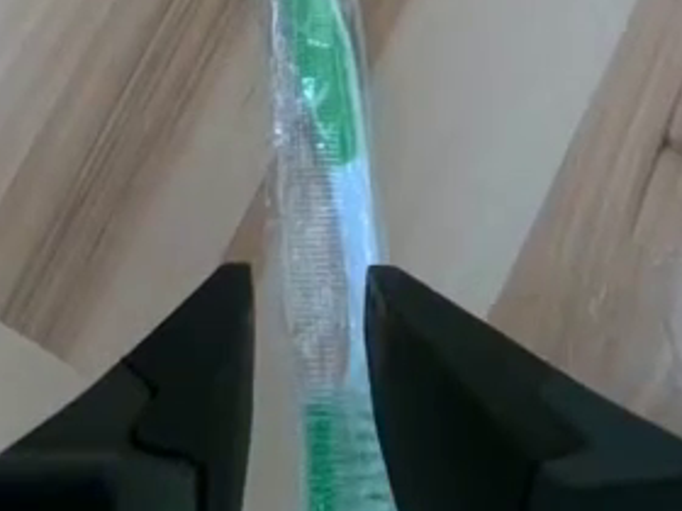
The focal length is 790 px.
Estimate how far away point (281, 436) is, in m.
0.129
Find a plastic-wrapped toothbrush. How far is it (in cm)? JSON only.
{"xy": [322, 246], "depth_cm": 13.3}
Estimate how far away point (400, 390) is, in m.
0.088
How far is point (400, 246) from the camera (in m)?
0.132
